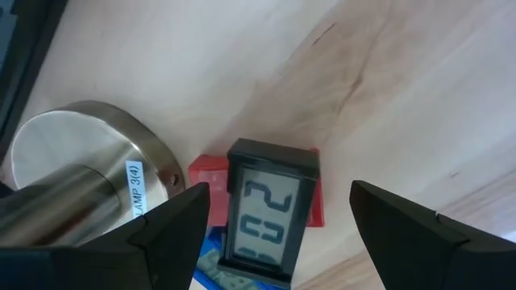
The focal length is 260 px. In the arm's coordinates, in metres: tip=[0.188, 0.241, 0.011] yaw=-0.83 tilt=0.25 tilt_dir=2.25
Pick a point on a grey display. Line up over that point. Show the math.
Grey display: at (264, 211)
Spot straight below the gripper: (283, 193)
Offset right in the picture ≈ -0.006 m
Offset up in the picture ≈ -0.005 m
Picture right, in the arm's axes = (cos(yaw), sin(yaw)) = (cos(-0.83), sin(-0.83)) = (0.675, -0.738)
Picture up, in the arm's axes = (-sin(yaw), cos(yaw)) = (0.738, 0.675)
Move = offset right · picture right + offset up · picture up = -0.006 · (0.675, -0.738) + (-0.005) · (0.738, 0.675) = (-0.008, 0.001) m
New position = tip + move = (0.188, 0.241) + (-0.008, 0.001) = (0.180, 0.242) m
Distance to move = √((-0.008)² + 0.001²) = 0.008 m
Lined up before moving (within 0.02 m)? 0.008 < 0.02, so yes
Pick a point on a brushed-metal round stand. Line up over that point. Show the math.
Brushed-metal round stand: at (76, 174)
Spot straight below the gripper: (283, 193)
Offset right in the picture ≈ -0.101 m
Offset up in the picture ≈ 0.000 m
Picture right, in the arm's axes = (cos(yaw), sin(yaw)) = (cos(-0.83), sin(-0.83)) = (0.675, -0.738)
Picture up, in the arm's axes = (-sin(yaw), cos(yaw)) = (0.738, 0.675)
Move = offset right · picture right + offset up · picture up = -0.101 · (0.675, -0.738) + 0.000 · (0.738, 0.675) = (-0.068, 0.075) m
New position = tip + move = (0.188, 0.241) + (-0.068, 0.075) = (0.120, 0.316) m
Distance to move = √((-0.068)² + 0.075²) = 0.101 m
Lined up before moving (within 0.02 m)? 0.101 ≥ 0.02, so no
